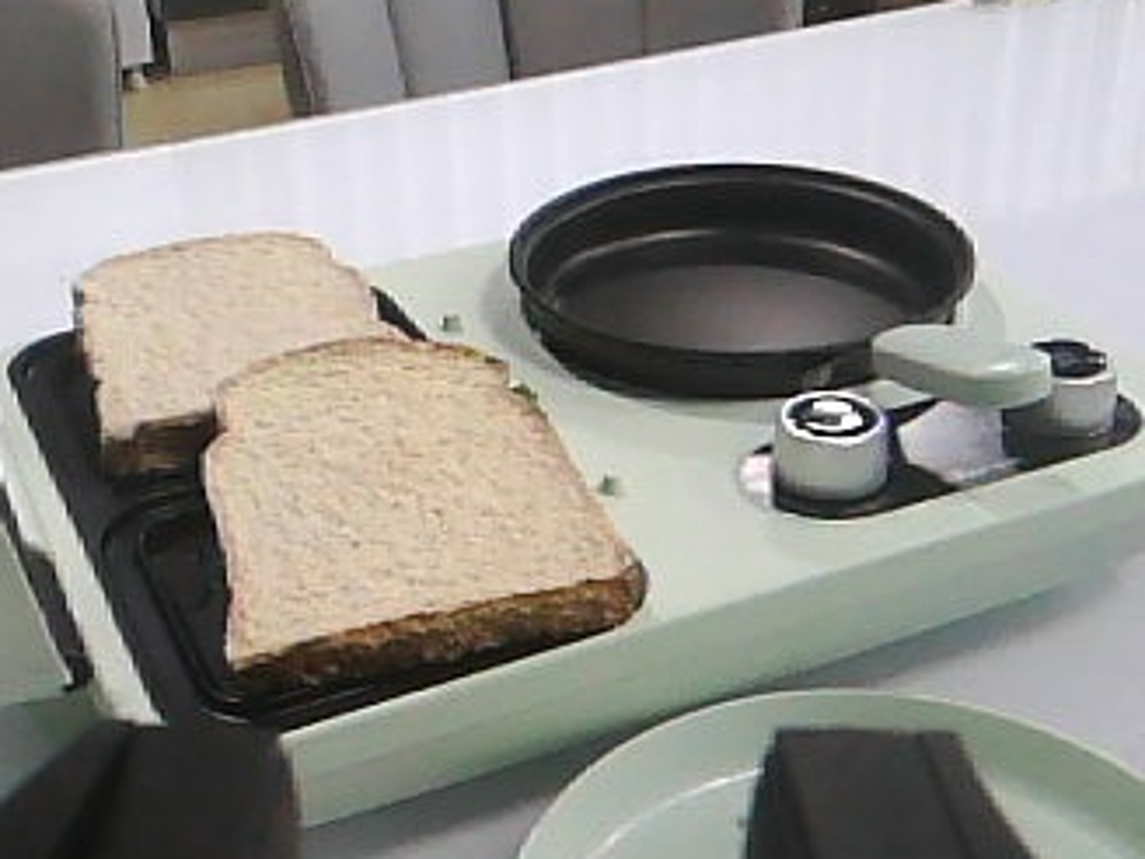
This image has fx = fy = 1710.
Provide the 3D position vector of the browned bread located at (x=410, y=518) in the camera's frame, axes x right, y down, z forward, in mm.
(-34, 16, 466)

